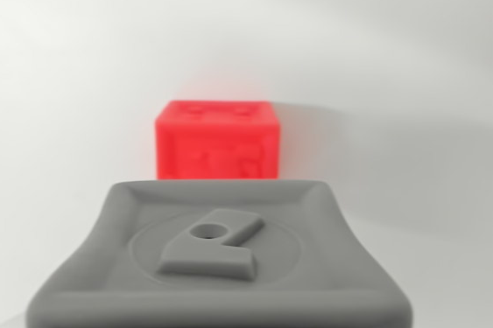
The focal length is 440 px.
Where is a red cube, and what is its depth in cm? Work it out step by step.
Location: (207, 139)
Edges: (157, 139), (278, 139)
Span in the image = 278 − 157 = 121 px
True span ≈ 5.2 cm
Depth = focal length × true span ÷ span in the image = 440 × 5.2 ÷ 121 = 18.9 cm
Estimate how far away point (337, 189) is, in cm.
24.8
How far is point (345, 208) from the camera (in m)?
0.251
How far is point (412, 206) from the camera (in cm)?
25.1
